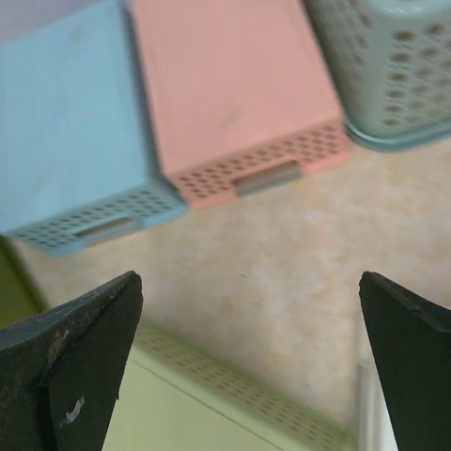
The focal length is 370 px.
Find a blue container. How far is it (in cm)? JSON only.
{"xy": [79, 182], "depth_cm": 39.9}
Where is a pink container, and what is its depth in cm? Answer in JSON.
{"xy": [244, 103], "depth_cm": 37.8}
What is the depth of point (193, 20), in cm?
42.1
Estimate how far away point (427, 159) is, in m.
0.409
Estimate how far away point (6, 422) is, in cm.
6.8
